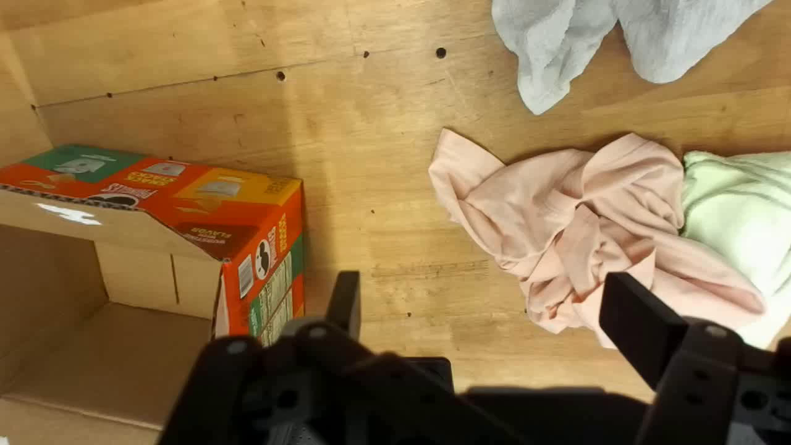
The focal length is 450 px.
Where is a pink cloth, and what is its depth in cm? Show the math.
Position in the image: (572, 214)
Endpoints: (593, 330), (598, 152)
Apparent span = √((598 - 593)² + (330 - 152)²) = 178 px
Actual span ≈ 16.5 cm
Distance from the camera = focal length · actual span / apparent span = 450 · 16.5 / 178 = 41.7 cm
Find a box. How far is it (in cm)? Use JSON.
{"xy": [157, 238], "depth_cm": 30.2}
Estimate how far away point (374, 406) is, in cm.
8.6
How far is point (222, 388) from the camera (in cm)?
9.3
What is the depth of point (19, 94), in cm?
50.2
